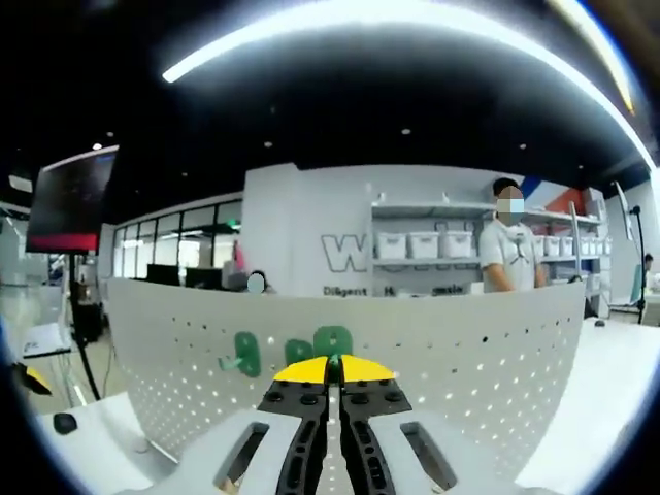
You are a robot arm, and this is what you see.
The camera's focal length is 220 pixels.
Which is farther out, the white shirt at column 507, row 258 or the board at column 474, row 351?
Probably the white shirt.
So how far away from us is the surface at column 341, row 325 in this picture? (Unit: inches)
Its depth is about 6.3 inches.
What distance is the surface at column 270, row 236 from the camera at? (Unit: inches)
Maybe 107.1 inches.
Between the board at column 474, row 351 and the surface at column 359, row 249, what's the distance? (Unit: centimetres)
About 254.3 centimetres, straight-line.
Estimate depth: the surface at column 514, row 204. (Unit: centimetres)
Around 98.0 centimetres.
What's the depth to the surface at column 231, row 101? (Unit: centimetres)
Roughly 164.3 centimetres.
